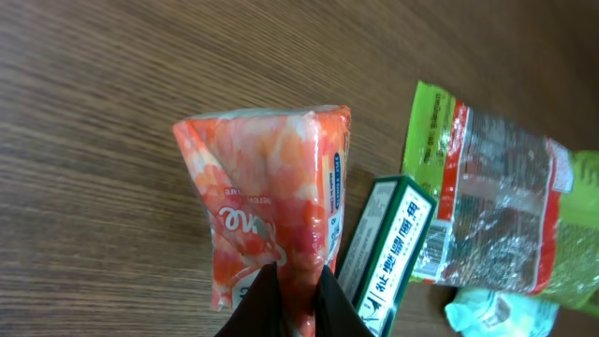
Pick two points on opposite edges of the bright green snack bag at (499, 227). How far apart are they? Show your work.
Real size ≈ 11.5 cm
Opposite edges: (489, 288), (518, 127)
Apparent size = √((518 − 489)² + (288 − 127)²) = 164 px
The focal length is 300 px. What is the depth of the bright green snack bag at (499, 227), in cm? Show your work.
Distance from the camera = focal length × real size / apparent size = 300 × 11.5 / 164 = 21.0 cm
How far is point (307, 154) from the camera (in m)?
0.073
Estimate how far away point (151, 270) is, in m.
0.127
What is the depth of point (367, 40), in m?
0.201
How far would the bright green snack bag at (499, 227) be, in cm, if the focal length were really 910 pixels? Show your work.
Distance from the camera = focal length × real size / apparent size = 910 × 11.5 / 164 = 63.8 cm
